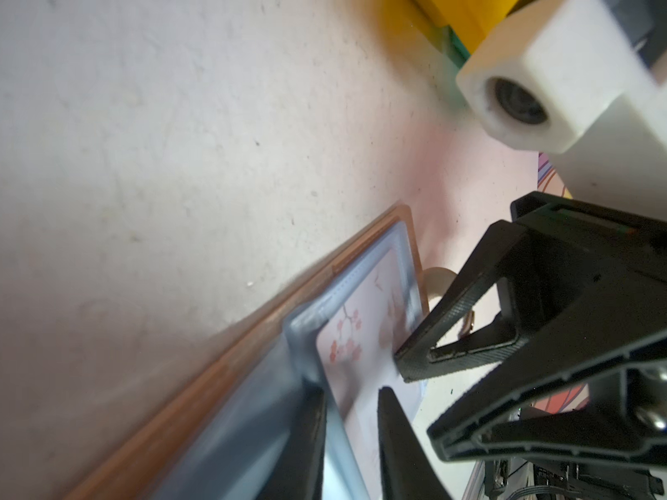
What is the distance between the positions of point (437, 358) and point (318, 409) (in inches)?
3.08

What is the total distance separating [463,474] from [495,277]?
21.5cm

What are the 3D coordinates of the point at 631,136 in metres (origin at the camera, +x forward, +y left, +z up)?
(0.075, -0.086, 0.031)

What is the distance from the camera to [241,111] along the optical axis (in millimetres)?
68

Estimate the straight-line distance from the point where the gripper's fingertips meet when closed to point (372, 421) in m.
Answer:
0.038

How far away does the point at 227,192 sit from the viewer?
0.224ft

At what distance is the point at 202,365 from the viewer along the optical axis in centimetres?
7.0

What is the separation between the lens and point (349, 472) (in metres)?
0.112

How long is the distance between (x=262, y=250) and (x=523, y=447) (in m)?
0.113

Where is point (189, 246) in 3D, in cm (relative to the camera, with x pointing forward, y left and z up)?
(6.4, 3.2, 0.1)

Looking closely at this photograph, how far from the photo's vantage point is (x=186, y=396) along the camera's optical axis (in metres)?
0.068

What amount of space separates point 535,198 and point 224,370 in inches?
6.26

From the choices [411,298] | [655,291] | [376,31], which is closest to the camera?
[655,291]

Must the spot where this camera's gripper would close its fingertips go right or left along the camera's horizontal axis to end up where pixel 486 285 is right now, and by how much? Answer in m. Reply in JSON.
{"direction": "right", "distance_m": 0.066}

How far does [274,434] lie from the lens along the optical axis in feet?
0.283

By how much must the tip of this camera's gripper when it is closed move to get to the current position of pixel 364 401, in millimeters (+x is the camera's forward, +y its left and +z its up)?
(24, -7, -11)

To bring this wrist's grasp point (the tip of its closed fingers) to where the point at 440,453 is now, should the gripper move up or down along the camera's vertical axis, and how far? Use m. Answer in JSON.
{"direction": "down", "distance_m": 0.020}

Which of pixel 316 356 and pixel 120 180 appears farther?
pixel 316 356

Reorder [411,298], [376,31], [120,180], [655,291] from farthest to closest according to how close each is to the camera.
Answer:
[411,298] → [376,31] → [655,291] → [120,180]

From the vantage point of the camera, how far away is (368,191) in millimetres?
110

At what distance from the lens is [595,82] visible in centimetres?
6.7

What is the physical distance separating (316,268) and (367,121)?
0.056 meters

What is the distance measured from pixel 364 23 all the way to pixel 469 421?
13.6cm

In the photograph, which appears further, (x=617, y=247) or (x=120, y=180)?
(x=617, y=247)

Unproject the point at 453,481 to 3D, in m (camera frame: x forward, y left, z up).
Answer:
(0.223, -0.098, -0.177)

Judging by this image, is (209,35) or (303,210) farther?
(303,210)

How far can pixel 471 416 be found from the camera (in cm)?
9.2
